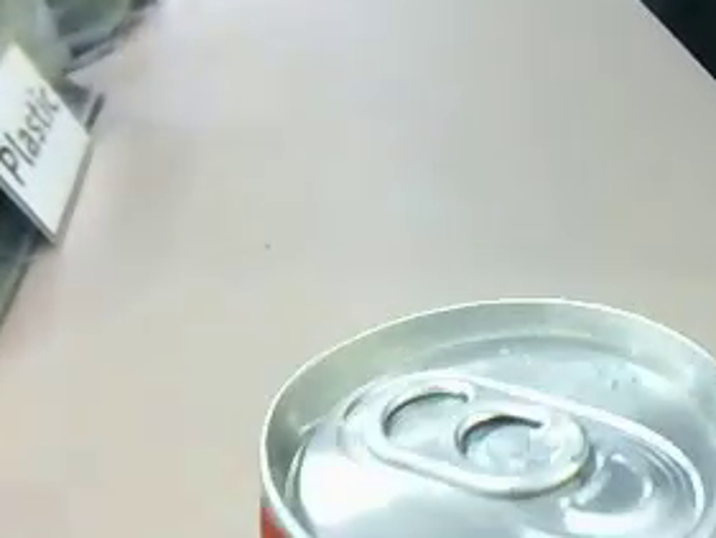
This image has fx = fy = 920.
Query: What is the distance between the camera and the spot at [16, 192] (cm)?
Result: ~42.1 cm
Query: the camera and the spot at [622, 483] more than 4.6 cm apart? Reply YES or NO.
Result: YES
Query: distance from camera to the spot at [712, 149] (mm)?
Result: ~358 mm
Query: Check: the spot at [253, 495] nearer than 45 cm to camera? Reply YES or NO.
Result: YES
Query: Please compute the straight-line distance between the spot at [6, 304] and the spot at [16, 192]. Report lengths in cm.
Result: ~5.3 cm
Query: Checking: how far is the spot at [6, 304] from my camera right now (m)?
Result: ~0.408 m
